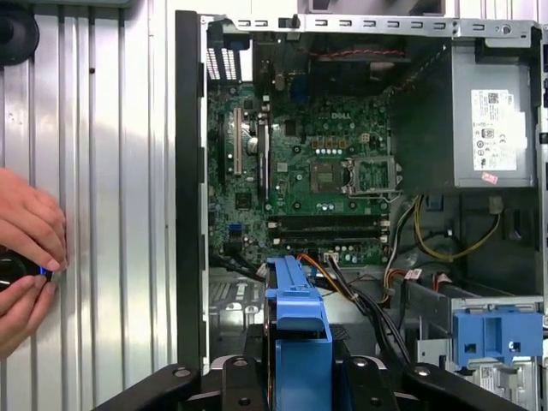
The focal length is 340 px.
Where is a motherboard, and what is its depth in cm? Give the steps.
Pixel: (303, 171)
Endpoints: (300, 253), (304, 101)
Size in pixels = √((304 − 300)² + (253 − 101)²) = 152 px
Physical size ≈ 20.2 cm
Depth = focal length × physical size / size in pixels = 340 × 20.2 / 152 = 45.2 cm
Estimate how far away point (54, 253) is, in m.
0.423
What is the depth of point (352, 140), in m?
0.458
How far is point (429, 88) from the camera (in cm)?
36.4
